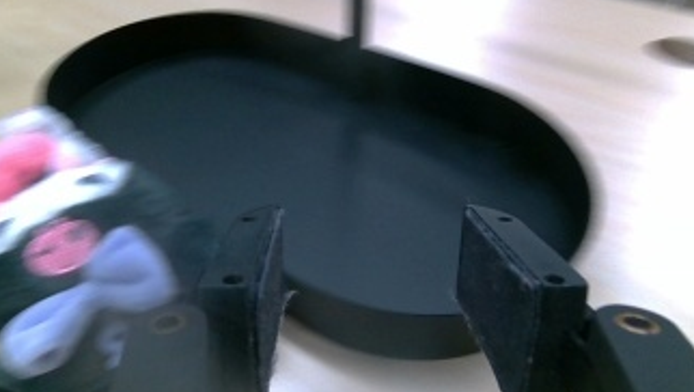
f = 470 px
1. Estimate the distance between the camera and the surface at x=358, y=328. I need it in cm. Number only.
15.7
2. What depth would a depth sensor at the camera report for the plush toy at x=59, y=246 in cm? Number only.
14.3
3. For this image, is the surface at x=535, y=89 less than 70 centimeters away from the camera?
yes
